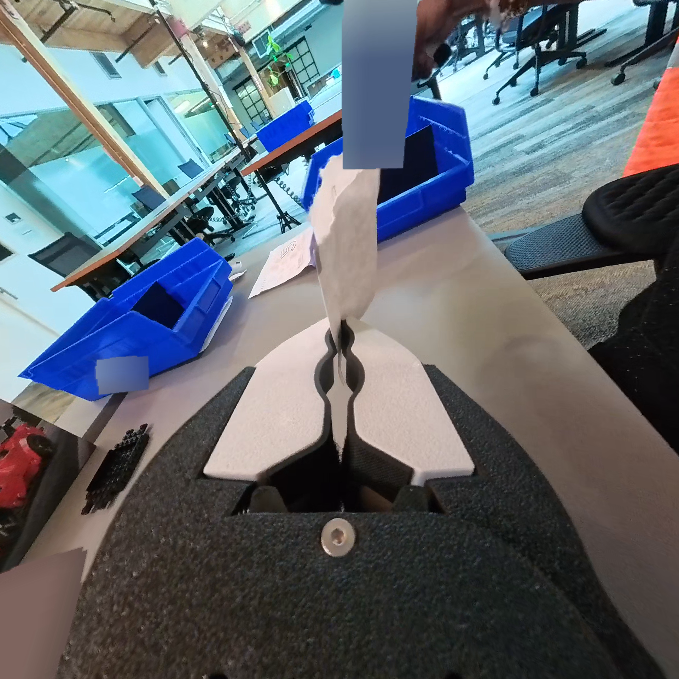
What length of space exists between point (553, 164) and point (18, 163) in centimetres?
609.9

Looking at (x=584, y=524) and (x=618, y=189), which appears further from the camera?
(x=618, y=189)

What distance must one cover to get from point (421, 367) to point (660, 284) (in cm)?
20.7

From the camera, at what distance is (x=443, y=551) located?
48mm

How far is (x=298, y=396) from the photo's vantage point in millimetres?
84

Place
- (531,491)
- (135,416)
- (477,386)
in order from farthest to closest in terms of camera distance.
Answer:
(135,416)
(477,386)
(531,491)

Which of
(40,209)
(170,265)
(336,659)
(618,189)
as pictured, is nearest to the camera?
(336,659)

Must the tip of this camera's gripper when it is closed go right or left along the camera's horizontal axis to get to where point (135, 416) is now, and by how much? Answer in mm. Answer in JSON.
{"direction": "left", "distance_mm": 284}

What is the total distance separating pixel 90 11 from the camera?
4704 millimetres

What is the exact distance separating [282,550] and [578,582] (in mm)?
49

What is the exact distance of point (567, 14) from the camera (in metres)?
2.599

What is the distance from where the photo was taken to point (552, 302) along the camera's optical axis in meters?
1.028

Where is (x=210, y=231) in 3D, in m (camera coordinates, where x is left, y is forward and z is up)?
(1.794, 3.953, 1.504)

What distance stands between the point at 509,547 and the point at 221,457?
61 millimetres

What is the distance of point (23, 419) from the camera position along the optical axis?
12.85 inches

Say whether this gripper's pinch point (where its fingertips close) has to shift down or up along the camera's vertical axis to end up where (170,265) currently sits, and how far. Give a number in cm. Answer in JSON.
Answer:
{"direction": "up", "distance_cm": 13.0}

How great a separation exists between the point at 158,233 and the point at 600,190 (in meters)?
2.800

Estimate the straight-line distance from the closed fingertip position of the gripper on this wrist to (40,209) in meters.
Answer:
6.348

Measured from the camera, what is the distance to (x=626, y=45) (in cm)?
226.4

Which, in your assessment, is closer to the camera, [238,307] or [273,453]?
[273,453]

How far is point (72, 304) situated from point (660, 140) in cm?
604.0

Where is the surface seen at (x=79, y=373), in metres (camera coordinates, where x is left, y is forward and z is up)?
(0.397, 0.436, -0.052)

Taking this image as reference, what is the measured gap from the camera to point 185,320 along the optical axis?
39.7 cm

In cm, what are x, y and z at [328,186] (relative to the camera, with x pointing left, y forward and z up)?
(0.4, 10.2, 5.5)

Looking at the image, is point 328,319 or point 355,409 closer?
point 355,409

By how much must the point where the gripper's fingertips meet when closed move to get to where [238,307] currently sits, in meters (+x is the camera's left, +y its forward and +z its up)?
(0.175, 0.349, 0.047)

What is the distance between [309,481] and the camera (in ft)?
0.238
